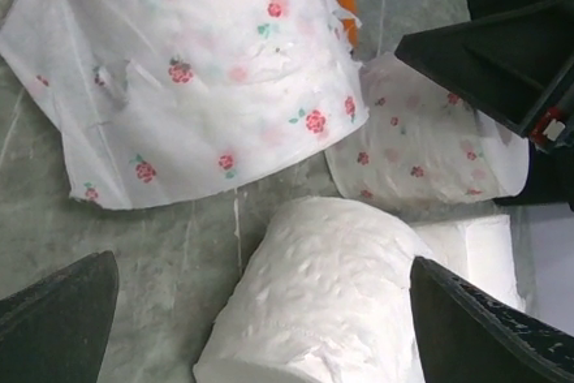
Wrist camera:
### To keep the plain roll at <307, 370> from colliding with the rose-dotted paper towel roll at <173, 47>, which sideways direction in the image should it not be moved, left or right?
left

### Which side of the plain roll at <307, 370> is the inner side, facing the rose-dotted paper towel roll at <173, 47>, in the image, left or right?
left

